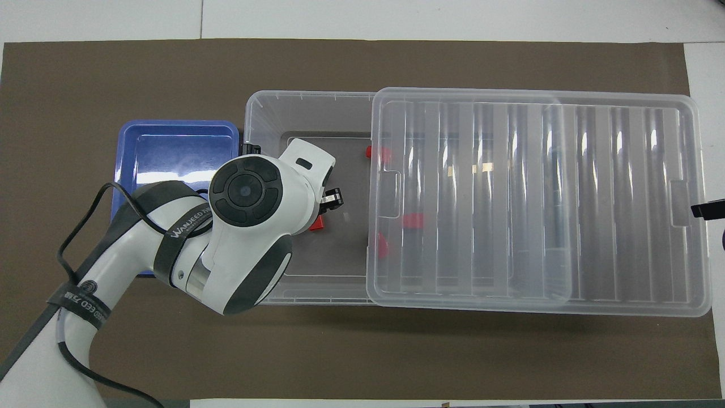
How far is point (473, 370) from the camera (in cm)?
81.6
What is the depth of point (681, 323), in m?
0.824
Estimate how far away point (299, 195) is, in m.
0.402
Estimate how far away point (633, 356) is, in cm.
81.6
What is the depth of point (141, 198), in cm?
39.4
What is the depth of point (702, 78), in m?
0.884
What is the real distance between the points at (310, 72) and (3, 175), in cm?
73.3
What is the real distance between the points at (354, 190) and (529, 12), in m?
0.590
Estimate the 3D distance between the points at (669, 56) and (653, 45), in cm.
4.3
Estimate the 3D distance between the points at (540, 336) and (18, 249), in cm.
114.2
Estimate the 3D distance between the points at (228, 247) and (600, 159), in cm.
64.6
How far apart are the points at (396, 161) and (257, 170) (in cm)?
37.0
